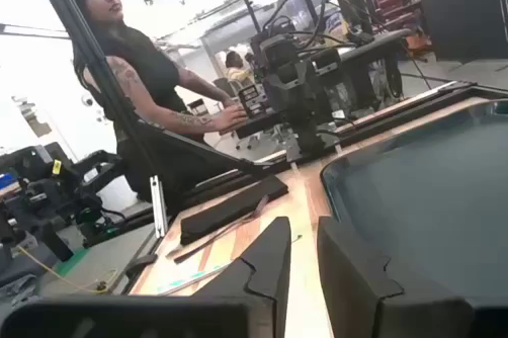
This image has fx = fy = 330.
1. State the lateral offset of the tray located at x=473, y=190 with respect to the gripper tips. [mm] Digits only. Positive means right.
239
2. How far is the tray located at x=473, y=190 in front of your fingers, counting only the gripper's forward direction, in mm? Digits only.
277
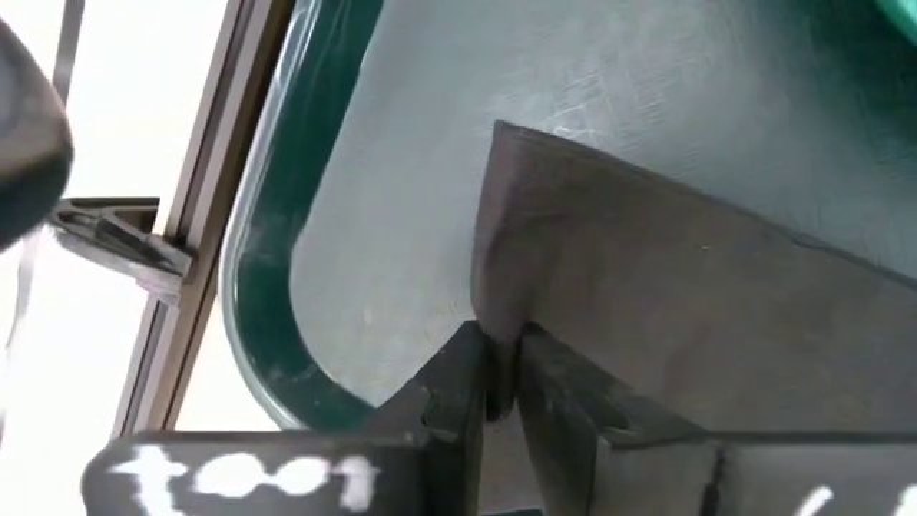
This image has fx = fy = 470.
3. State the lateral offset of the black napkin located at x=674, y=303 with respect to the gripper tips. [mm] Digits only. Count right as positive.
54
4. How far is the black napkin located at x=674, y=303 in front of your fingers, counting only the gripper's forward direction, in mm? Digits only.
31
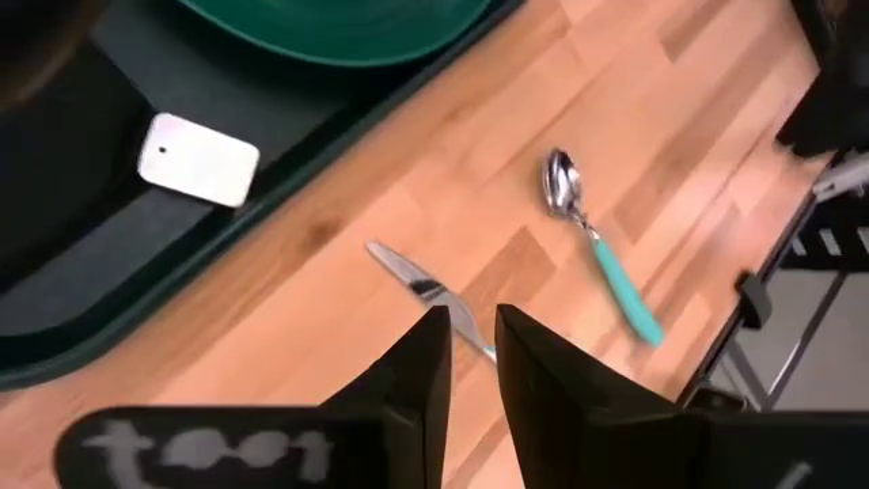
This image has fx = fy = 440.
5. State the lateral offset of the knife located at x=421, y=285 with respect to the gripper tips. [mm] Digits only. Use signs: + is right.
-21
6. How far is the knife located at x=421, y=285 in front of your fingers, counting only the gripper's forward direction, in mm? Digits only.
174
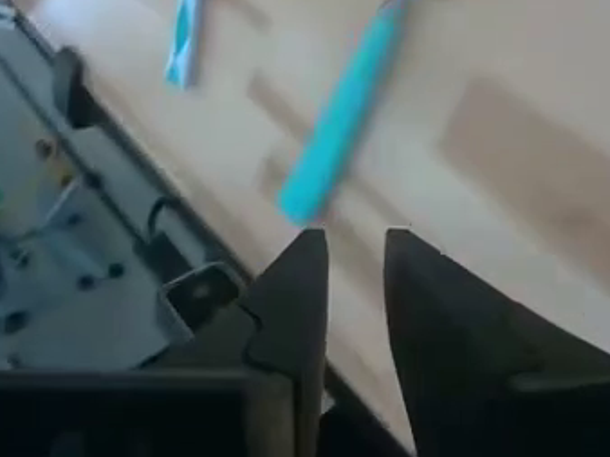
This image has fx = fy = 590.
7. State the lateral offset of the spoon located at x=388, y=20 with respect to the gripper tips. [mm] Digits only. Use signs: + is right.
23
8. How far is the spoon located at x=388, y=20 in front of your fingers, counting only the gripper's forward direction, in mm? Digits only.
129
